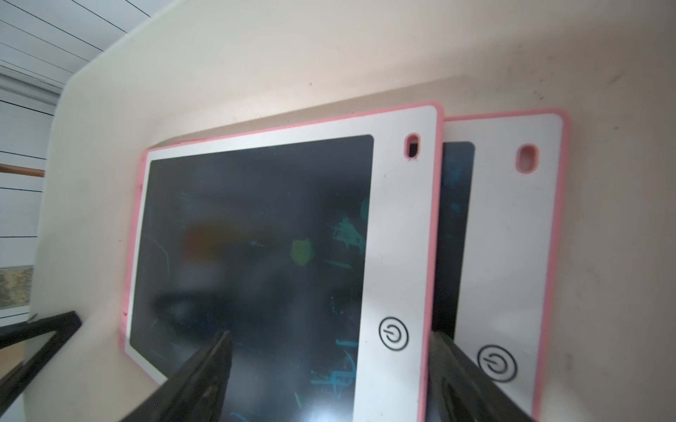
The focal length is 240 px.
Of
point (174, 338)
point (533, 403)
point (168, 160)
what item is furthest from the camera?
point (168, 160)

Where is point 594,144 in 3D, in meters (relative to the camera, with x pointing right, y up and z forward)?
(0.096, 0.022, 0.085)

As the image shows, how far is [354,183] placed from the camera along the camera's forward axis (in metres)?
0.110

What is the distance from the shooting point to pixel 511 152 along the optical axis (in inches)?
3.44

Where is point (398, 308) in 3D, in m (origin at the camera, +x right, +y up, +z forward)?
(0.028, -0.036, 0.095)

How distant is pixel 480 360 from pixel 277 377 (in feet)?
0.314

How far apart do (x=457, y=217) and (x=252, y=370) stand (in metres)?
0.132

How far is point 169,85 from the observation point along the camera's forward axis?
17.4 cm

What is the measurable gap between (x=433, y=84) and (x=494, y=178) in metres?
0.050

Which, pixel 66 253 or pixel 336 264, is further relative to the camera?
pixel 66 253

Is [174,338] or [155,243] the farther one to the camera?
[155,243]

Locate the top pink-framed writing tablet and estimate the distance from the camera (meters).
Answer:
(256, 238), 0.143 meters

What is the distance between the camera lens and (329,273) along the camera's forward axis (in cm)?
11.3

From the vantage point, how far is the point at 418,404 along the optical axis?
0.291ft

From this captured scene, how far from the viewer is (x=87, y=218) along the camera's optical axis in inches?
8.47

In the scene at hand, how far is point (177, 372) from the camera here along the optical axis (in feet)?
0.228

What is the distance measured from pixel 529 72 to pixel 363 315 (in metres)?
0.114

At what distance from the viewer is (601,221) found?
8.4 cm
